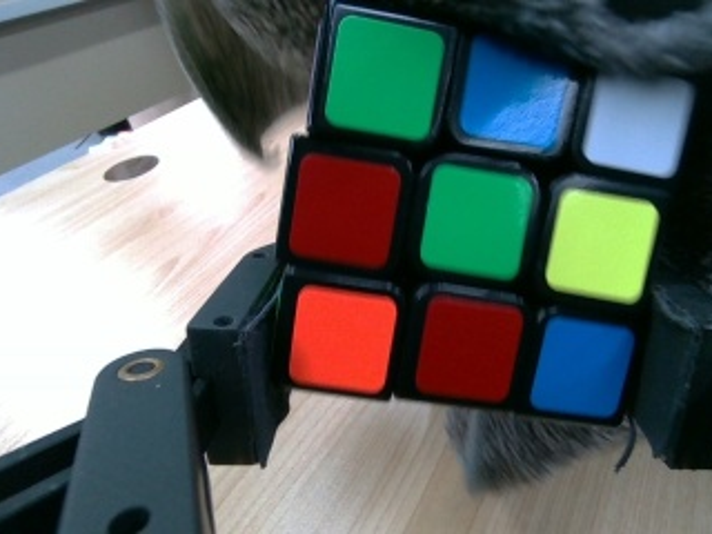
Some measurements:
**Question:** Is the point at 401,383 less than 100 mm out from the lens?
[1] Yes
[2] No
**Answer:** 1

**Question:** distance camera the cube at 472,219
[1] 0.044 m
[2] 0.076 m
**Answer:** 2

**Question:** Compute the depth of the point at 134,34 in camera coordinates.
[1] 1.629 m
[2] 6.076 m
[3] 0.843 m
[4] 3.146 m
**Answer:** 1

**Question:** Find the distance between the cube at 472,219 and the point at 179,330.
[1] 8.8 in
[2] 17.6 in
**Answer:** 1

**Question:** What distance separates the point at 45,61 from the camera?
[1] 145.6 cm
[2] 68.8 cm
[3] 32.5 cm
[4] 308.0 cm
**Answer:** 1

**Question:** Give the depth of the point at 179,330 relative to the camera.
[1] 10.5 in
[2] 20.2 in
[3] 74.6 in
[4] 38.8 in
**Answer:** 1

